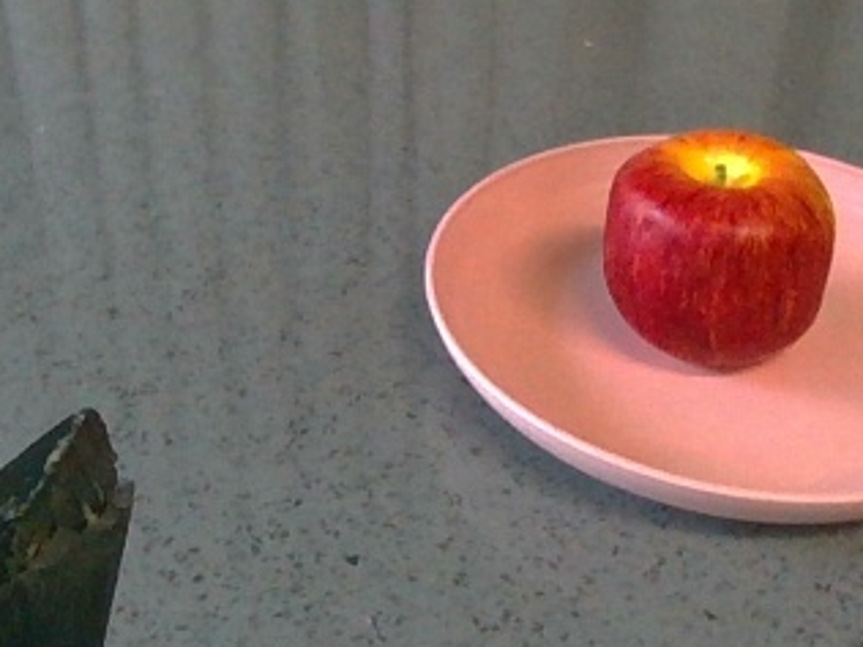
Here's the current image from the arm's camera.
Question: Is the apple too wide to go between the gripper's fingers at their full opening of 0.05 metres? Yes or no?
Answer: Yes

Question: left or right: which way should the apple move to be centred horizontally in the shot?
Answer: left

